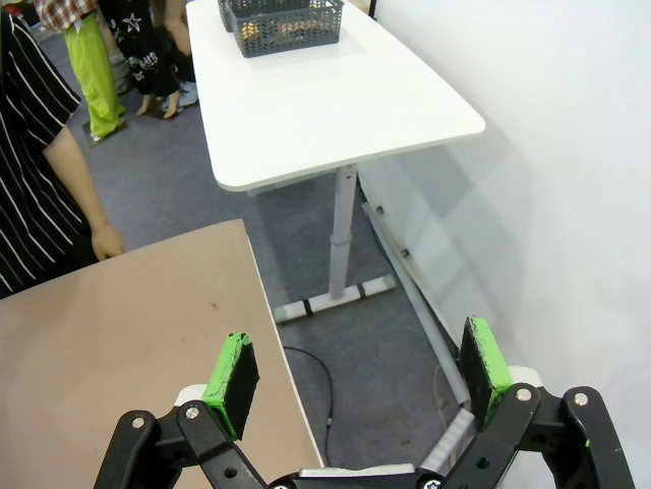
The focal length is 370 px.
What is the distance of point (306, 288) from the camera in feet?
5.096

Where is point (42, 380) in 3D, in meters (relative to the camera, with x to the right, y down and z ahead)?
(-0.469, 0.210, 0.475)

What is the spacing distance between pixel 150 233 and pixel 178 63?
119.1 cm

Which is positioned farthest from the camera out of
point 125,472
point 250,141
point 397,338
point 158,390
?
point 397,338

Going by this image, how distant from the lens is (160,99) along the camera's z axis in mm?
2414

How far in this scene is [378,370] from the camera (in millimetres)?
1344

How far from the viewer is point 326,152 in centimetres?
69.2

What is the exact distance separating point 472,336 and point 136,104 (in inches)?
125.45

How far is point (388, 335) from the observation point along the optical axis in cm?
142.5

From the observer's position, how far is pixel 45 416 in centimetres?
43.9

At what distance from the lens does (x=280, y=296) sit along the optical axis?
1.532 metres

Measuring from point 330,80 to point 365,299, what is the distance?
921 millimetres

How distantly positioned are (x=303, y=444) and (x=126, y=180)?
2.179 metres

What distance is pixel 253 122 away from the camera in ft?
2.452

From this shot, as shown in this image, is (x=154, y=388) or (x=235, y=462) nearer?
(x=235, y=462)

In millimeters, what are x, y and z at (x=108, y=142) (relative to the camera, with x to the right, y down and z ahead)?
(-1565, -839, 2351)

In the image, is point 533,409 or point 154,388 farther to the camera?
point 154,388

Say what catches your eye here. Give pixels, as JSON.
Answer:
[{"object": "white wall", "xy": [549, 152]}]
